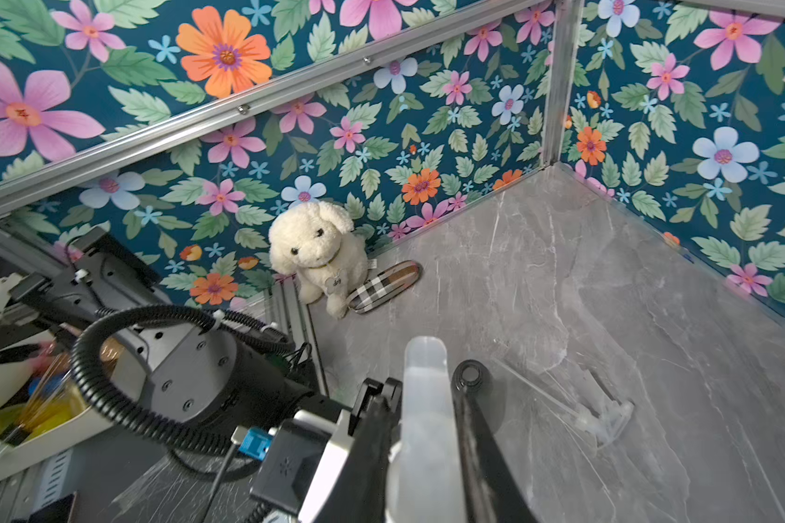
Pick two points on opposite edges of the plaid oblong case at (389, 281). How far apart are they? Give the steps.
Real size ≈ 17.0 cm
Opposite edges: (349, 308), (419, 263)
Size in the image = √((419 - 349)² + (308 - 263)²) = 83 px
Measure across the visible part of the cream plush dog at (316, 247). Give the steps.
Real size ≈ 20.9 cm
Opposite edges: (286, 211), (353, 290)
Size in the image = √((353 - 286)² + (290 - 211)²) = 104 px
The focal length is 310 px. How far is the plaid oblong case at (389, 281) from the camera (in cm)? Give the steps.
Distance = focal length · real size / size in the image = 310 · 17.0 / 83 = 63.5 cm
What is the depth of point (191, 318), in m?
0.220
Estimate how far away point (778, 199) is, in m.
0.456
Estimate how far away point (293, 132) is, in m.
0.563
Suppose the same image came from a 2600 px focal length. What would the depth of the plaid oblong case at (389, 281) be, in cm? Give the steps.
Distance = focal length · real size / size in the image = 2600 · 17.0 / 83 = 532.5 cm
